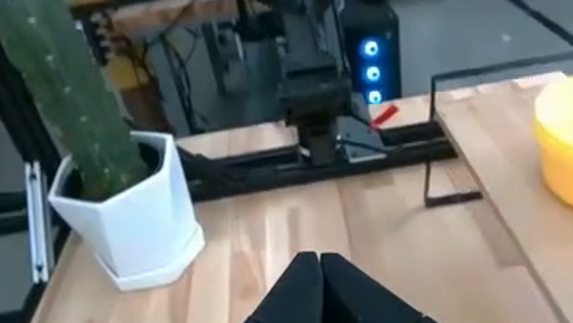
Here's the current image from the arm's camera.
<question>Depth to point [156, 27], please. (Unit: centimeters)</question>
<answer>Around 158.6 cm.</answer>
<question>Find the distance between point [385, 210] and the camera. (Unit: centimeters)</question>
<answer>The camera is 61.2 cm from point [385, 210].</answer>
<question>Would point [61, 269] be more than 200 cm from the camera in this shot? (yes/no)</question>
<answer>No</answer>
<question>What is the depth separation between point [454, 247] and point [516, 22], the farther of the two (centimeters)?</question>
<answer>Just about 238.7 cm.</answer>
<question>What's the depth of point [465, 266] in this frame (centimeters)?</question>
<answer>The camera is 52.0 cm from point [465, 266].</answer>
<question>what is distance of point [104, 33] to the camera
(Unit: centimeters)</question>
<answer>Roughly 163.0 cm from the viewpoint.</answer>
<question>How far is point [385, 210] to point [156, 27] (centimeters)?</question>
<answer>Estimated: 120.3 cm.</answer>
